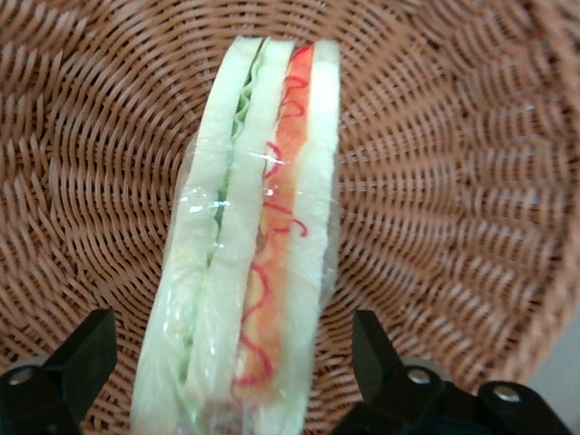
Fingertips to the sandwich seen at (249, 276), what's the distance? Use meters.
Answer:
The gap is 0.05 meters.
